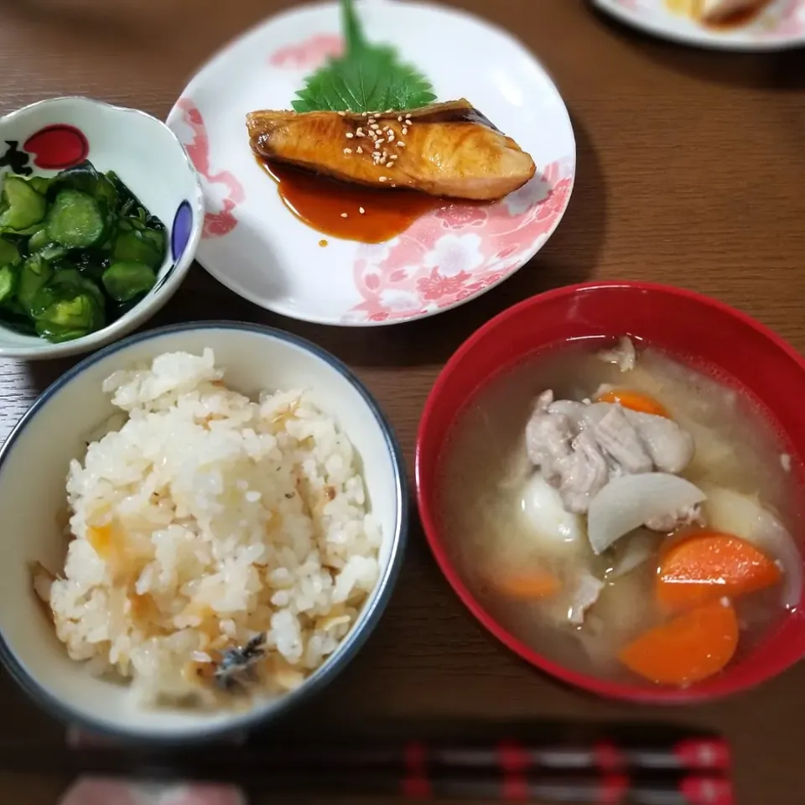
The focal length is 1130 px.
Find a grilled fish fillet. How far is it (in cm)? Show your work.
Location: (397, 150)
Edge pixels: (249, 132), (533, 163)
Span in pixels = sqrt((533 - 249)^2 + (163 - 132)^2) = 286 px
Real span: about 11.0 cm
Distance = focal length * real span / span in pixels = 1130 * 11.0 / 286 = 43.5 cm
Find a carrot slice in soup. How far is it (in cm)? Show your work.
Location: (712, 570)
Edge pixels: (656, 579), (774, 562)
Span in pixels = sqrt((774 - 656)^2 + (579 - 562)^2) = 119 px
Real span: about 3.7 cm
Distance = focal length * real span / span in pixels = 1130 * 3.7 / 119 = 35.1 cm
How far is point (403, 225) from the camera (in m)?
0.430
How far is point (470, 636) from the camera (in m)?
0.354
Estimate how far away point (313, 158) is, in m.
0.437
